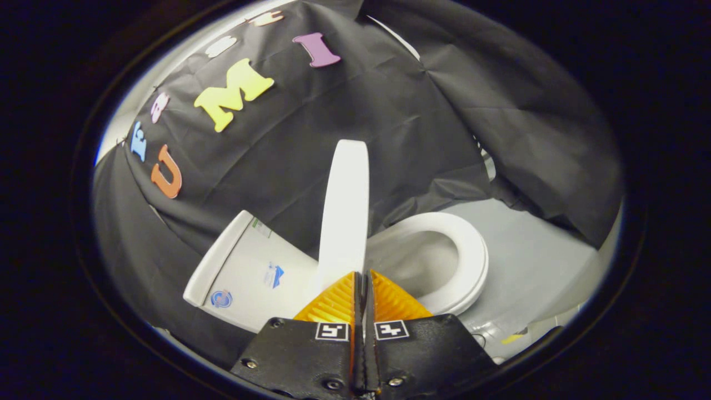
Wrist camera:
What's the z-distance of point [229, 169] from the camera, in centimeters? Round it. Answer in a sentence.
The camera is 77 centimetres from point [229, 169].
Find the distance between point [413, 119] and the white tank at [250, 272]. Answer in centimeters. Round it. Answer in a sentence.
That's roughly 99 centimetres.
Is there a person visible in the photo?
No, there is no person in view.
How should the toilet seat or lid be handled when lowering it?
Hold it by the edge and lower it slowly so that it doesn't slam onto the bowl.
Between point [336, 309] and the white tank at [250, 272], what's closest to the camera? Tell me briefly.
Point [336, 309], it seems.
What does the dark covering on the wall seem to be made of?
It seems to be made of a thin, wrinkled black fabric or sheeting.
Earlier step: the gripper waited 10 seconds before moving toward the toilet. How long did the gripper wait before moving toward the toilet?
The gripper waited 10 seconds.
